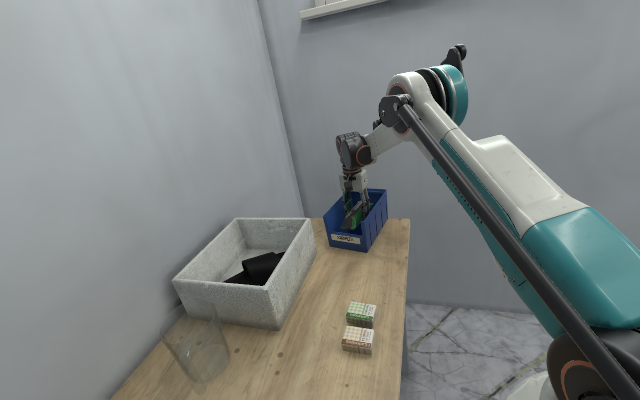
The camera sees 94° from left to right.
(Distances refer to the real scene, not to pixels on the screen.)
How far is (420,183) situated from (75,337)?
4.479ft

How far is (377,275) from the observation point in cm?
87.7

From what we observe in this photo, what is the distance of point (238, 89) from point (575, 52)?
1.247 metres

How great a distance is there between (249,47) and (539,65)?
1133 mm

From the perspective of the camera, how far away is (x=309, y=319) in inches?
30.44

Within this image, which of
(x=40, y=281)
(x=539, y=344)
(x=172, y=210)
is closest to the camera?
(x=40, y=281)

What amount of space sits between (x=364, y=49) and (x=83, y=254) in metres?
1.205

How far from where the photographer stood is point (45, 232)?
1.841 ft

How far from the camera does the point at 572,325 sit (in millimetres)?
224

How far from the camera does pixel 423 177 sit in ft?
4.755

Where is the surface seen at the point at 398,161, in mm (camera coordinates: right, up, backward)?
(383, 188, -1448)

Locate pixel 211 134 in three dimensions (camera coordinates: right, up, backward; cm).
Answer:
(-36.7, 22.1, -100.4)

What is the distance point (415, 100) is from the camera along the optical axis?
43.1cm

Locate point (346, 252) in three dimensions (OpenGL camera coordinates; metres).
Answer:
(0.089, -0.177, -1.003)

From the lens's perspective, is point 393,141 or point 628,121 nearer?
point 393,141

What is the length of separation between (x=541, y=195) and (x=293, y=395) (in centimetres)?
57.3

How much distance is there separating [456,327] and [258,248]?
1.239 meters

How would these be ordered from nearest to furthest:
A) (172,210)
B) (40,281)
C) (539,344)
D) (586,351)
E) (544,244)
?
(586,351) → (544,244) → (40,281) → (172,210) → (539,344)

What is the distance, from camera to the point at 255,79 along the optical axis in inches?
50.17

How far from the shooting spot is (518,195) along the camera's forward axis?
0.322 meters

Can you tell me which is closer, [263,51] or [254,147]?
[254,147]

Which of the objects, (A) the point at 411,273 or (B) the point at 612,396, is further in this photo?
(A) the point at 411,273

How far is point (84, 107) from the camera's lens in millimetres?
629
